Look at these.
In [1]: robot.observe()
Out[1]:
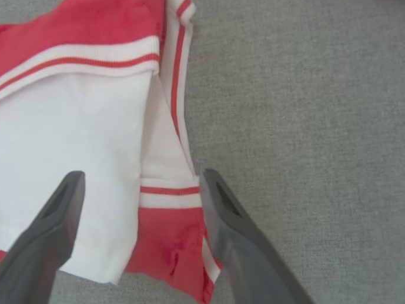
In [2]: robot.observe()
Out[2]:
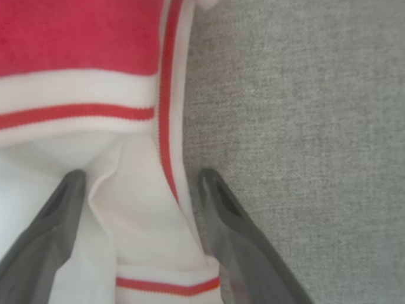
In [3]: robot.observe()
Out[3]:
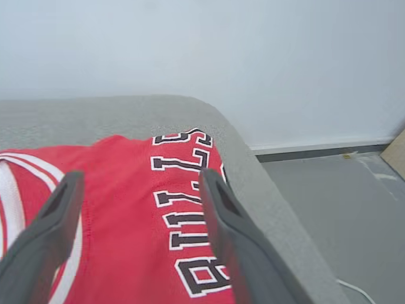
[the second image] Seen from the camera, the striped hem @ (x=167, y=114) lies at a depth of 0.089m.
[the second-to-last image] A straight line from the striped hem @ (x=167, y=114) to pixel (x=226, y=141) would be 0.021m long.
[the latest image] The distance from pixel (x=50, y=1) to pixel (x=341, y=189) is 1.093m.
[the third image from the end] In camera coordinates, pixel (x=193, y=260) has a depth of 0.136m.
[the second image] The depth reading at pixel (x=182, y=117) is 0.092m.
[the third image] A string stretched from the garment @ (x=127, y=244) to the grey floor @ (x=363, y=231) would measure 1.030m.
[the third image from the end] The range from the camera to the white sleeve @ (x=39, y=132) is 0.142m.
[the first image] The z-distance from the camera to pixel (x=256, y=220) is 0.155m.
